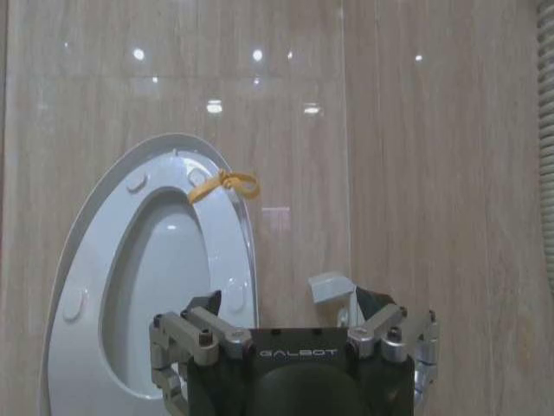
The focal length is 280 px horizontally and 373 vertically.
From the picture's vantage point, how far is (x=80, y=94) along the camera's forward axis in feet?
2.96

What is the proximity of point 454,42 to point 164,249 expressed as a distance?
0.61m

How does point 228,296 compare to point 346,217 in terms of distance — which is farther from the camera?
point 346,217

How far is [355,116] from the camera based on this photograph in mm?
869

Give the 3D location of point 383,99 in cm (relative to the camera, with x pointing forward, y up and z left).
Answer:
(66.8, 20.1, -25.1)

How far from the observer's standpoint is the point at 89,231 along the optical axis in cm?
58.8

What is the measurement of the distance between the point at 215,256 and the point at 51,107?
30.21 inches

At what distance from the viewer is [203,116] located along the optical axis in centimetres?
92.9

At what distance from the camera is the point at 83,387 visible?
0.49m

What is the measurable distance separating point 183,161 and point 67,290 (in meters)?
0.30

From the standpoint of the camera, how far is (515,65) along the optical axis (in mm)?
324

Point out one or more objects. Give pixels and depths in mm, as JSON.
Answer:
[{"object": "lid", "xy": [91, 251], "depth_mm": 569}]

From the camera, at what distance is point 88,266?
1.826 feet

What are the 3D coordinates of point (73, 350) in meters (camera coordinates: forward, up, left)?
(0.497, -0.189, 0.372)

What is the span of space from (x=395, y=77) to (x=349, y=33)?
37.8cm

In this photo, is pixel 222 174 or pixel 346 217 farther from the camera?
pixel 346 217

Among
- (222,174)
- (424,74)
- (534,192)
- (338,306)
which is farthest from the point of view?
(338,306)

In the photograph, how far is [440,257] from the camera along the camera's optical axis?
18.14 inches
